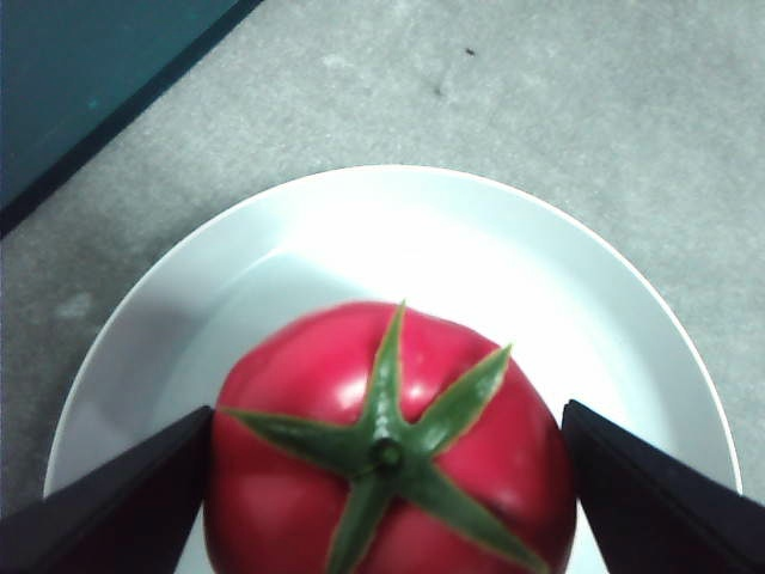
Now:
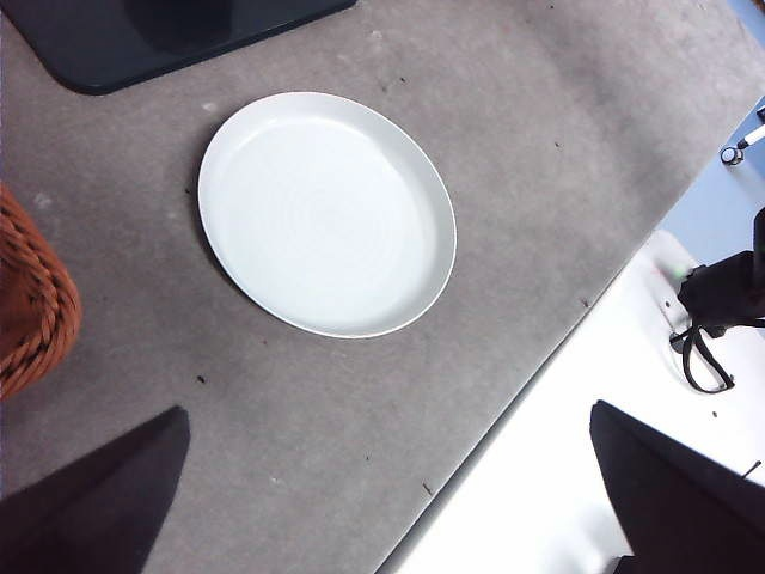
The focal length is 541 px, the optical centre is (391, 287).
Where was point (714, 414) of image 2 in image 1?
out of view
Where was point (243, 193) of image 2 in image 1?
hidden
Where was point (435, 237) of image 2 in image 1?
[663, 415]
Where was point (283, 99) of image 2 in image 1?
[218, 232]
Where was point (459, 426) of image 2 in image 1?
out of view
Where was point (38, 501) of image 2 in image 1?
on the gripper
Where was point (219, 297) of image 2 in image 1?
out of view
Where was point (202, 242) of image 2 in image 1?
out of view
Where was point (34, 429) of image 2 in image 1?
out of view
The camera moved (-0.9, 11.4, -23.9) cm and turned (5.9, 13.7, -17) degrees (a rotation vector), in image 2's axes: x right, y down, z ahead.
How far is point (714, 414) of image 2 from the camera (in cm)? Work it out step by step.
Same point in image 1: out of view, so can't triangulate
Depth by eye ≈ 49.5 cm
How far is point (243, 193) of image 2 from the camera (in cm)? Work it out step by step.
Same point in image 1: hidden, so can't triangulate
Depth by eye ≈ 36.5 cm
